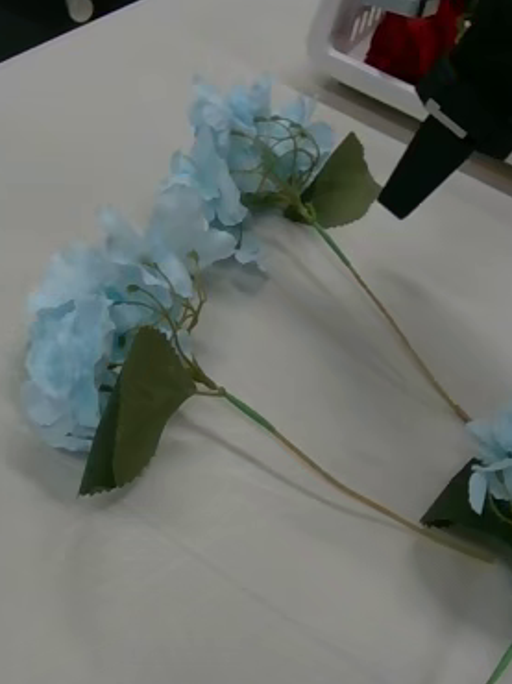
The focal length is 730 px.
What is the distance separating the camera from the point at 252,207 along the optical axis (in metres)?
0.570

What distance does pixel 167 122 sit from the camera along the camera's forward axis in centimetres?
62.2

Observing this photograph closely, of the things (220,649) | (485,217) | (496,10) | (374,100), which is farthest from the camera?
(374,100)

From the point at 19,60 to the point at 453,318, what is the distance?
427 millimetres

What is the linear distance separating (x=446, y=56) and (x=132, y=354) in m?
0.240

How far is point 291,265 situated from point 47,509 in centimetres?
26.2

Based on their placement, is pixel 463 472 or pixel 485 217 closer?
pixel 463 472

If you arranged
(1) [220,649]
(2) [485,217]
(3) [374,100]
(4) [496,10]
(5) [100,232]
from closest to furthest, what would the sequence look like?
1. (1) [220,649]
2. (4) [496,10]
3. (5) [100,232]
4. (2) [485,217]
5. (3) [374,100]

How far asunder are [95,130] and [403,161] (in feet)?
0.900

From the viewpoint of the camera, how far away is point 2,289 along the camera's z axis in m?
0.449

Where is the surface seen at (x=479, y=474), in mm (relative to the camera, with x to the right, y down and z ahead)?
(111, 67, 367)

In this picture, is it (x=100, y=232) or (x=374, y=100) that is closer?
(x=100, y=232)

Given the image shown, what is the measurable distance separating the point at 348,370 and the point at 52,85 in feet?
1.179

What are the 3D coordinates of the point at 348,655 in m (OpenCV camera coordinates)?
(0.045, 0.153, 0.349)

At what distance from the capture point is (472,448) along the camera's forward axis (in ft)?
1.510

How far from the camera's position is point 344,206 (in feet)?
1.887

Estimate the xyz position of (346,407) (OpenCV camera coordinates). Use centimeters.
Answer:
(5.6, 4.2, 45.7)

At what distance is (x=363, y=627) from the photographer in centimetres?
36.1

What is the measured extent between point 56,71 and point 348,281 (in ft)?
1.059

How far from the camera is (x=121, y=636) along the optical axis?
0.325 meters

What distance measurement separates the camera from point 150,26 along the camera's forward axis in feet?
2.387

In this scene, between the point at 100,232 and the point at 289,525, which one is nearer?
the point at 289,525

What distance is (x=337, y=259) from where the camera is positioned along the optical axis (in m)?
0.555
